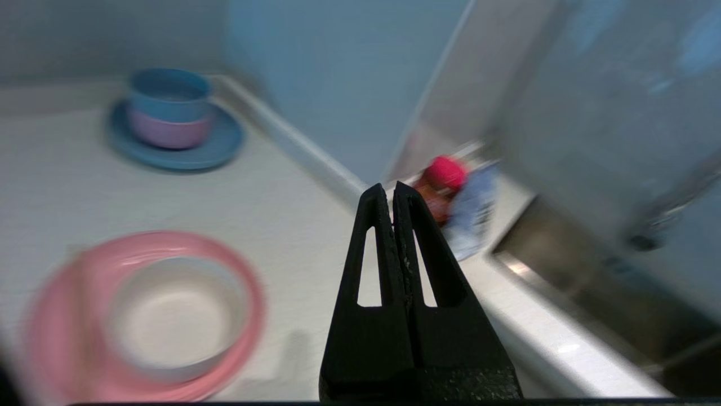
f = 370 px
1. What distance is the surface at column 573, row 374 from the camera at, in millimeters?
488 millimeters
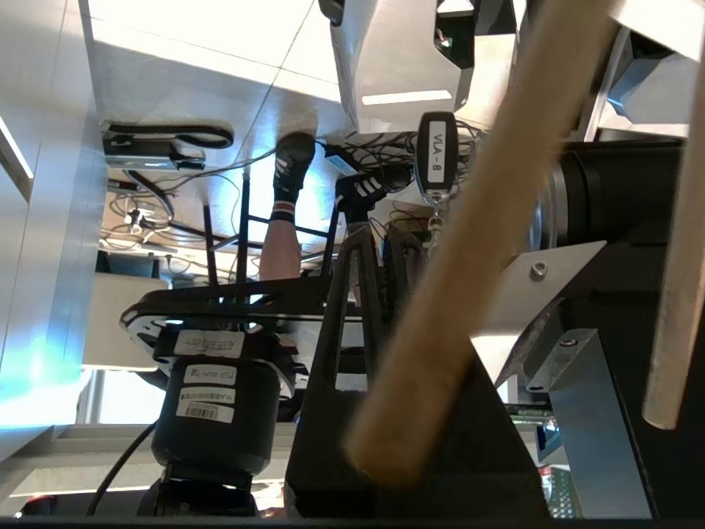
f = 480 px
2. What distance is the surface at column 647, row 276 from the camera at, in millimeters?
298 millimeters
